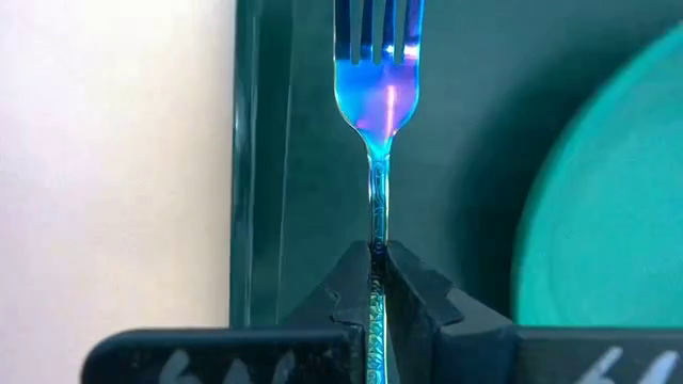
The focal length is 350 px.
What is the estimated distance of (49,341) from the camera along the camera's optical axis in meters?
0.189

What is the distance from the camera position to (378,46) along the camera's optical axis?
9.8 centimetres

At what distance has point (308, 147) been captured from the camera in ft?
0.549

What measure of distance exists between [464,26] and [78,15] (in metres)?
0.172

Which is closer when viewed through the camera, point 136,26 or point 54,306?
point 136,26

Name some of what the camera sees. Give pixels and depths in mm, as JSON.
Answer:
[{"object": "tray floor", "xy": [310, 160], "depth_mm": 169}, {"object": "plate", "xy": [608, 213], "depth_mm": 171}, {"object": "fork", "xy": [380, 64], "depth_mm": 98}]

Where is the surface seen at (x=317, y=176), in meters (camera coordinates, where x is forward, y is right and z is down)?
(0.171, -0.013, -0.009)

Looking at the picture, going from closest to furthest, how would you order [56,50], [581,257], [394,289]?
[394,289] → [56,50] → [581,257]

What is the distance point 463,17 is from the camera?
0.527ft

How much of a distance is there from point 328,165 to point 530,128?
101 mm

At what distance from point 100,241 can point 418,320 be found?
0.178 meters

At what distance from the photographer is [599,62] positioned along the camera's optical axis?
16.1cm

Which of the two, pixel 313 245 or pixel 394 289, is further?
pixel 313 245

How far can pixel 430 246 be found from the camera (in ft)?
0.604

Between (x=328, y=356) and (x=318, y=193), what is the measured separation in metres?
0.139

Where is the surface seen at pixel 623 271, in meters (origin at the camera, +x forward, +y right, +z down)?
(0.180, 0.147, 0.040)

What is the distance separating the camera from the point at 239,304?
0.182 m

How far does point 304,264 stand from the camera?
182 millimetres
